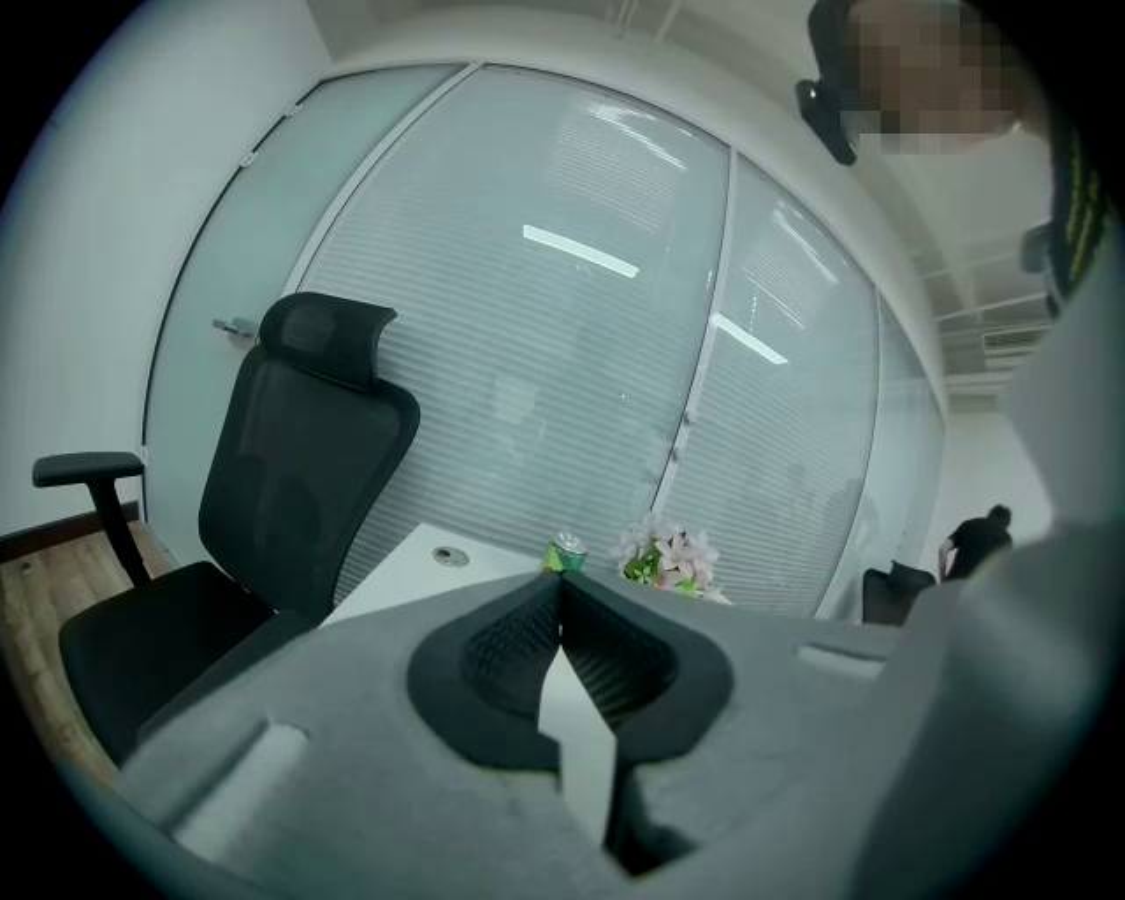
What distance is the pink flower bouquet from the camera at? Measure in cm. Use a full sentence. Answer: Seen from the camera, the pink flower bouquet lies at a depth of 37.0 cm.
